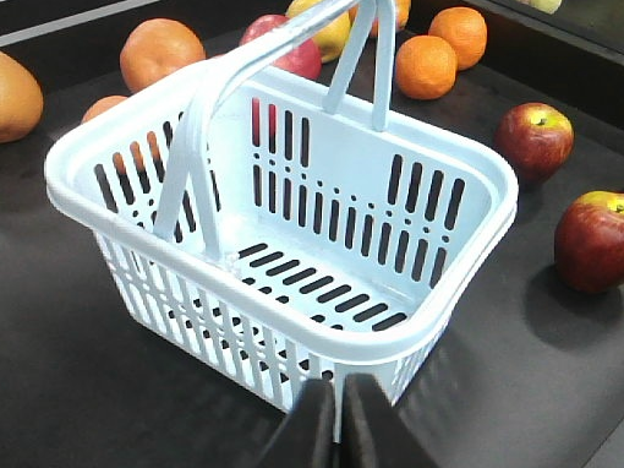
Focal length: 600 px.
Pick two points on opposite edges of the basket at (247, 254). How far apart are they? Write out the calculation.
Physical size ~ 25.3 cm
Endpoints: (146, 326), (431, 126)
Apparent size = sqrt((431 - 146)**2 + (326 - 126)**2) = 348 px
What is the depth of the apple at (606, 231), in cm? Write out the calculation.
Physical size ~ 8.0 cm
Endpoints: (606, 191), (606, 289)
Apparent size = 289 - 191 = 98 px
Depth = focal length * physical size / apparent size = 600 * 8.0 / 98 = 49.0 cm
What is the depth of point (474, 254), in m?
0.34
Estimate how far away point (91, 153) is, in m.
0.41
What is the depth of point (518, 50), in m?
0.76
